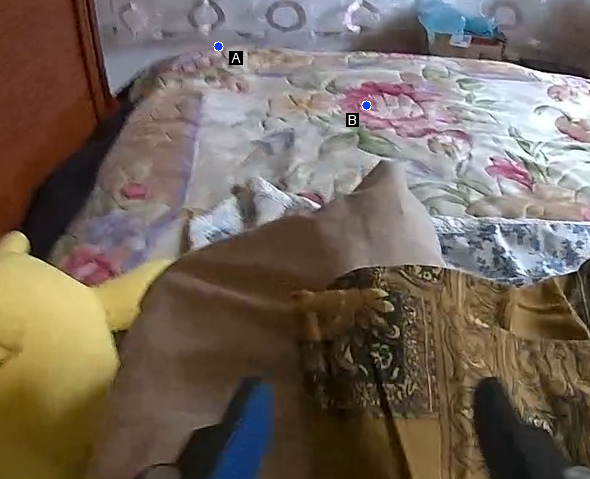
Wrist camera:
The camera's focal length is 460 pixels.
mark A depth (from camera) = 1.786 m
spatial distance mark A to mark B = 1.076 m
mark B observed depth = 0.967 m
